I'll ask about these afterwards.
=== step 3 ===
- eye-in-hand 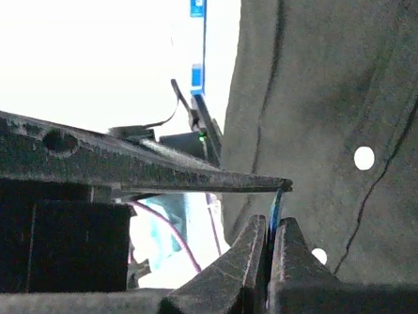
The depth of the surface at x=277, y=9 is 27 centimetres.
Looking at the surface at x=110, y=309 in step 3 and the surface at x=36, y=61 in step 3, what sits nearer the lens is the surface at x=110, y=309 in step 3.
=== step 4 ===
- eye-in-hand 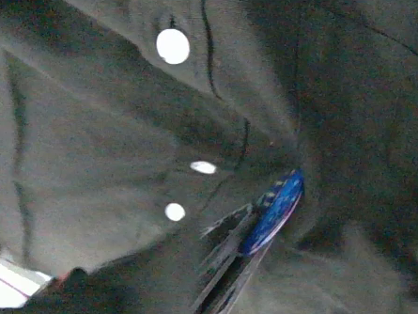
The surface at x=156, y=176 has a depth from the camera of 25 centimetres.
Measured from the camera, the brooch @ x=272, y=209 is 17 centimetres away.
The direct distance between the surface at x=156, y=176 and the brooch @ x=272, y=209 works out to 11 centimetres.
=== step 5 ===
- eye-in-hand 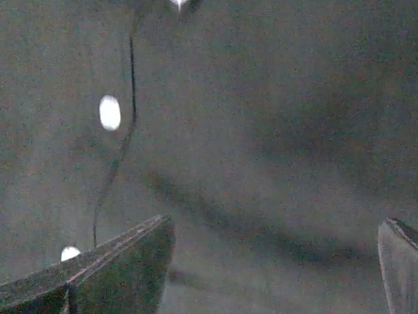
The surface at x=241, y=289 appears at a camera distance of 21 centimetres.
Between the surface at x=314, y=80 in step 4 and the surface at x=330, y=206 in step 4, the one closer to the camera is the surface at x=314, y=80 in step 4.
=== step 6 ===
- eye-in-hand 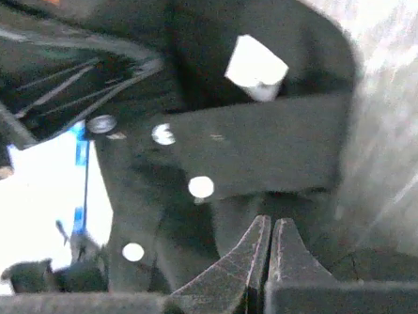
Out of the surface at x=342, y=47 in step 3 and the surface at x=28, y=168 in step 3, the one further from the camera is the surface at x=342, y=47 in step 3.
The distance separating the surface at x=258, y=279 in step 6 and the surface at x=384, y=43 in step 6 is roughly 25 centimetres.
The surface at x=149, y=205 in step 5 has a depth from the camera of 23 centimetres.
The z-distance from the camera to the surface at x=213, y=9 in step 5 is 19 centimetres.
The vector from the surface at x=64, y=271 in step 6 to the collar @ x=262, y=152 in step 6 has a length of 49 centimetres.
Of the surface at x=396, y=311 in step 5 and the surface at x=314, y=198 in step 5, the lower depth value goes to the surface at x=396, y=311 in step 5.
